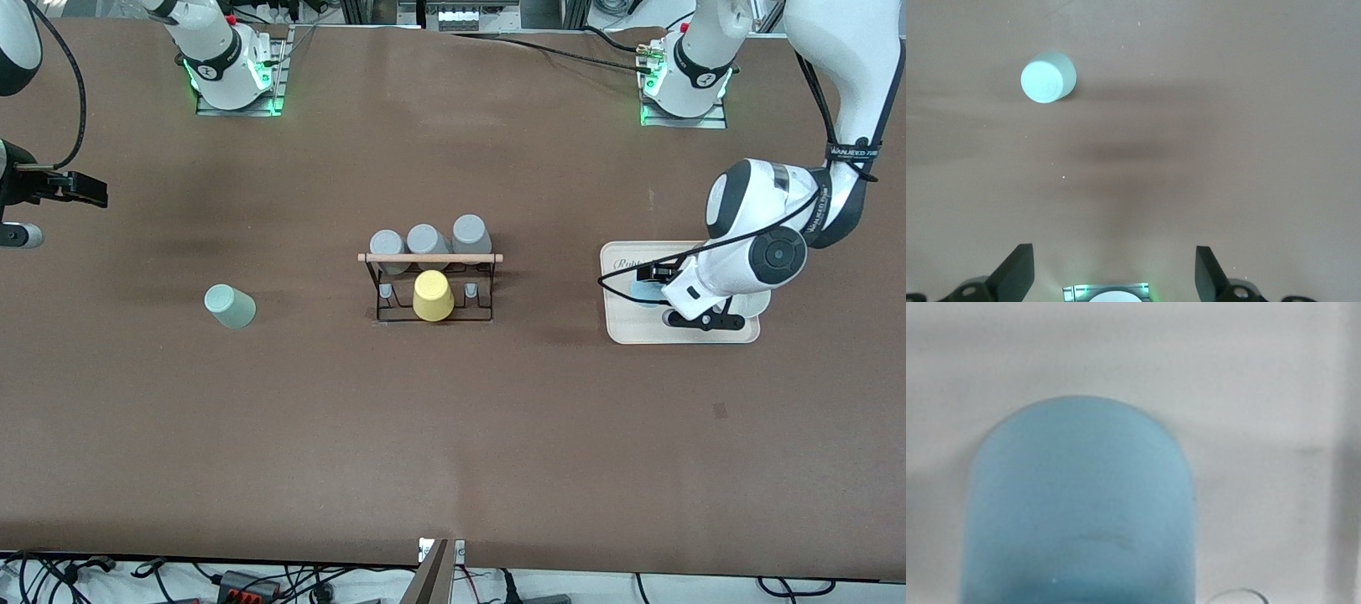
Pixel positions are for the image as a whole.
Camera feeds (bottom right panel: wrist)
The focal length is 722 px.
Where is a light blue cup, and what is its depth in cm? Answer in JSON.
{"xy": [1077, 595], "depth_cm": 15.8}
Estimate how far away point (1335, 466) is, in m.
0.238
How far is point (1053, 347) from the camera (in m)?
0.221
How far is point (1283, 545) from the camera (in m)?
0.249
